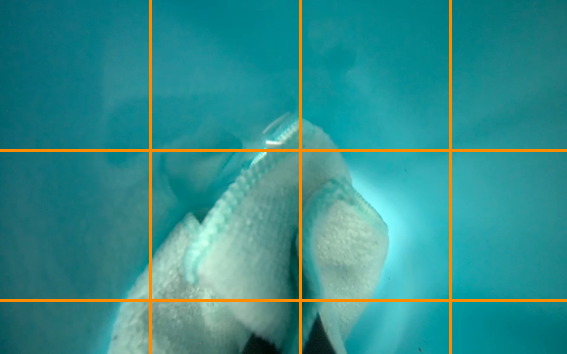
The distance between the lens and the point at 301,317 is sixty-nine millimetres.
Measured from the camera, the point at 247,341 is sixty-four millimetres away.
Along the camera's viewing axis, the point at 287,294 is seventy-two millimetres out.
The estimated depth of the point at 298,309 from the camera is seventy millimetres.
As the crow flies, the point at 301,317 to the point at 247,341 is nineteen millimetres.
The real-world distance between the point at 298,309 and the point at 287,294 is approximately six millimetres.
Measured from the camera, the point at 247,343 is sixty-two millimetres away.
